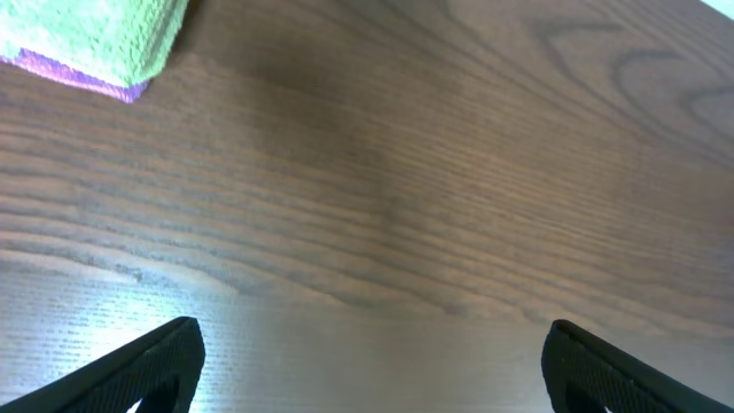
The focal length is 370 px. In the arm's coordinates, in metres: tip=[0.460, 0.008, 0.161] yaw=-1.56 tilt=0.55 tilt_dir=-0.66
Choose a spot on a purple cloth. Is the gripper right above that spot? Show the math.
Purple cloth: pixel (57, 75)
Going straight down, the gripper lands at: (278, 247)
Offset right in the picture ~ -0.116 m
Offset up in the picture ~ 0.097 m
Picture right, in the arm's axes = (cos(yaw), sin(yaw)) = (cos(-1.56), sin(-1.56)) = (0.011, -1.000)
Picture up, in the arm's axes = (-sin(yaw), cos(yaw)) = (1.000, 0.011)
Move = offset right * picture right + offset up * picture up = -0.116 * (0.011, -1.000) + 0.097 * (1.000, 0.011) = (0.096, 0.117) m
Goal = tip + move = (0.460, 0.008) + (0.096, 0.117) = (0.556, 0.125) m
Distance to move = sqrt(0.096**2 + 0.117**2) = 0.151 m
Lined up (within 0.02 m)? 0.151 >= 0.02, so no
